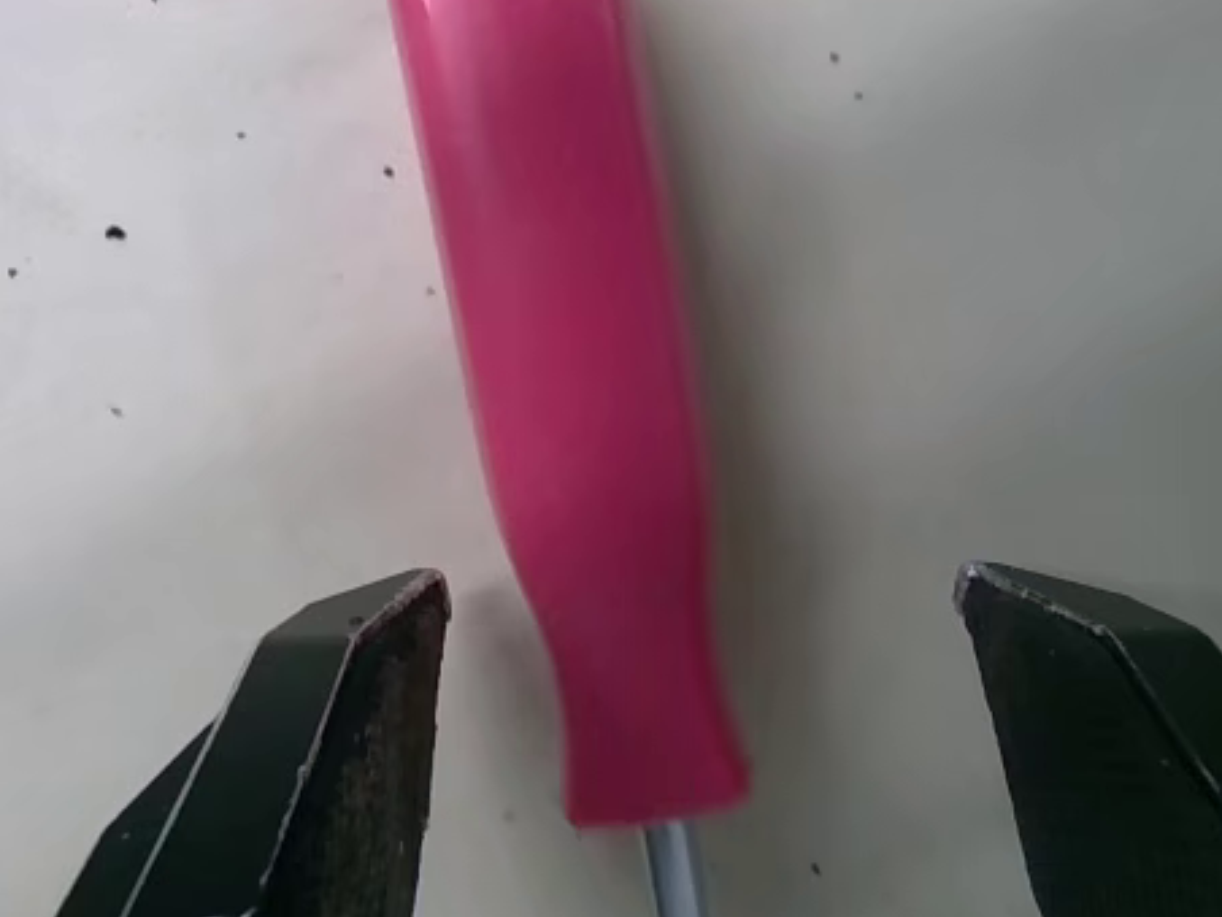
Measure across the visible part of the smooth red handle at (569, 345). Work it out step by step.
Real size ≈ 1.9 cm
Endpoints: (465, 366), (683, 324)
Size in pixels = √((683 − 465)² + (366 − 324)²) = 222 px
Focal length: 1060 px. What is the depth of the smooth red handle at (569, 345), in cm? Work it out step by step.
Distance from the camera = focal length × real size ÷ size in pixels = 1060 × 1.9 ÷ 222 = 9.1 cm
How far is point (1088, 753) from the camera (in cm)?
7.8
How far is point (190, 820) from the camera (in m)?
0.064
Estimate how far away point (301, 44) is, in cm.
10.4
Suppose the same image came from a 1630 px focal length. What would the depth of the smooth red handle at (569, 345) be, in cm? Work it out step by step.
Distance from the camera = focal length × real size ÷ size in pixels = 1630 × 1.9 ÷ 222 = 14.0 cm
